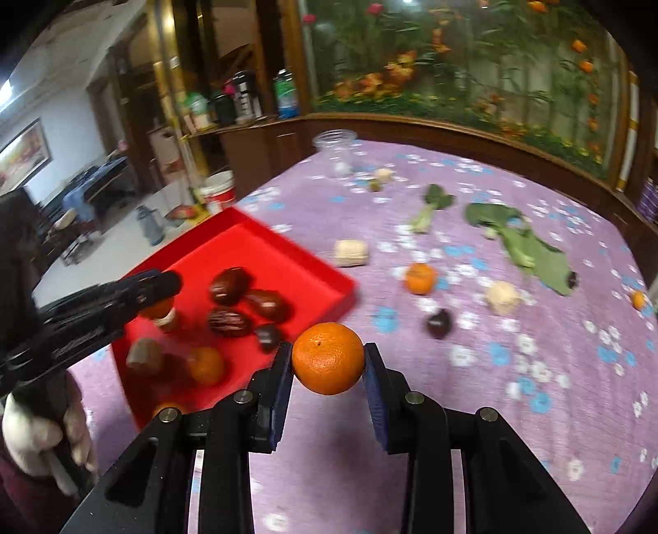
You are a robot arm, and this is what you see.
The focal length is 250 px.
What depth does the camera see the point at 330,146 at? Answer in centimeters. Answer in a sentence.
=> The z-distance from the camera to the point at 330,146 is 42.2 cm.
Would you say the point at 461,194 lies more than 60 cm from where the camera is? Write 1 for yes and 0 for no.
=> 0
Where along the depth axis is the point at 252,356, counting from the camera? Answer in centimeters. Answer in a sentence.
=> From where the picture was taken, the point at 252,356 is about 21.7 cm away.
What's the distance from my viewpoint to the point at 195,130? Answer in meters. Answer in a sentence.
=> The distance between the lens and the point at 195,130 is 1.496 m.
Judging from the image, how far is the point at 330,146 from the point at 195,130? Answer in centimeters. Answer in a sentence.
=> In the real scene, the point at 330,146 and the point at 195,130 are separated by 174.4 cm, point to point.
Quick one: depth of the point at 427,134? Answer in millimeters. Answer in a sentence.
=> Along the camera's viewing axis, the point at 427,134 is 1002 mm out.
